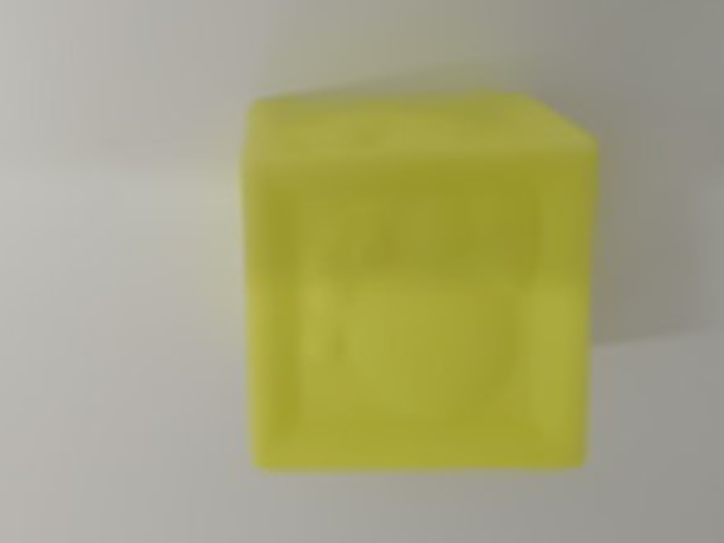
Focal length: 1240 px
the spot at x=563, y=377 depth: 20.5 cm
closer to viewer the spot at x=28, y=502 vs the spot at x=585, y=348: the spot at x=585, y=348
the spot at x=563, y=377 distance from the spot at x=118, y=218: 9.4 cm
